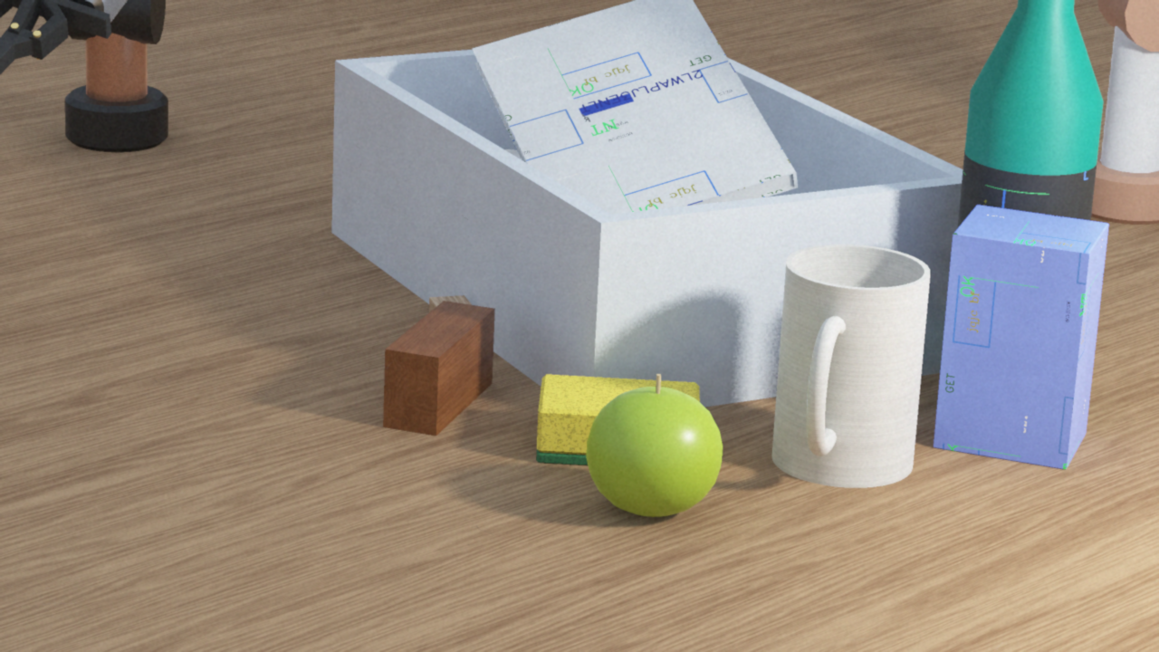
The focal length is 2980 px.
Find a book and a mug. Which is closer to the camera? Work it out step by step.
Book: at (635, 110), depth ≈ 186.2 cm
Mug: at (849, 365), depth ≈ 160.5 cm
Depths: 160.5 < 186.2
Answer: mug
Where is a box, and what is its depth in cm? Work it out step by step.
Position in the image: (1020, 336)
Endpoints: (1005, 459), (1032, 212)
Size in the image = √((1032 - 1005)² + (459 - 212)²) = 248 px
Physical size ≈ 14.0 cm
Depth = focal length · physical size / size in the image = 2980 · 14.0 / 248 = 168.2 cm
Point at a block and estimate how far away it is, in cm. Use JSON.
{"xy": [438, 368], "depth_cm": 165.9}
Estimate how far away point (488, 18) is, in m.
2.624
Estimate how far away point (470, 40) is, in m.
2.546
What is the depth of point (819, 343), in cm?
157.6
